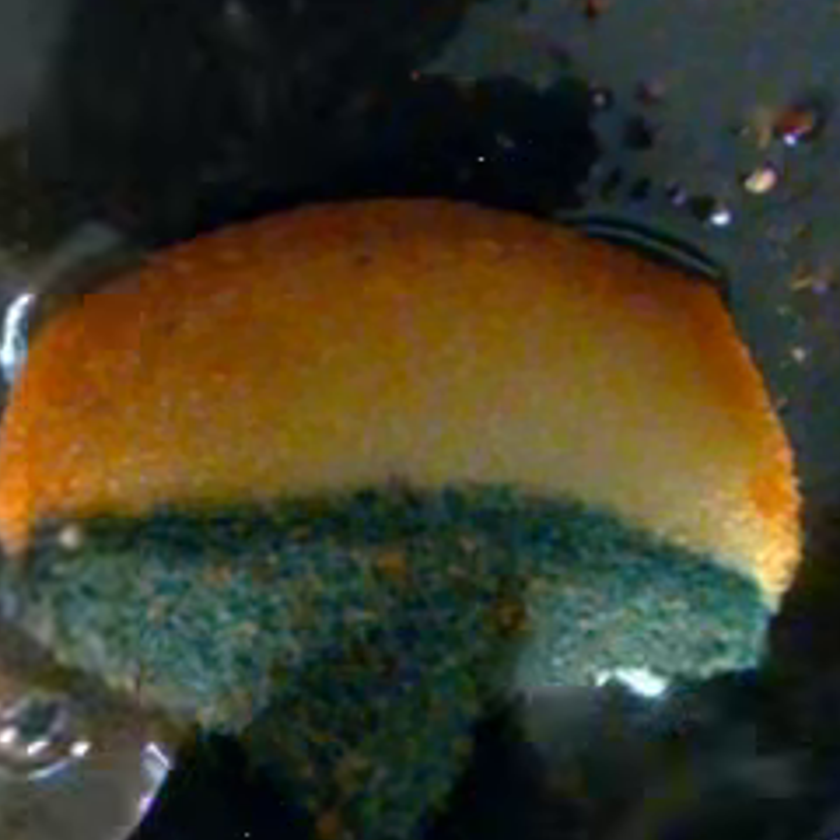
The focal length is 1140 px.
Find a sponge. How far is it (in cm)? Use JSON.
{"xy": [383, 495], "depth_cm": 7.5}
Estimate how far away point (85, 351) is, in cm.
8.8
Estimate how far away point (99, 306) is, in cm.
9.1
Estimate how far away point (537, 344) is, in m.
0.081
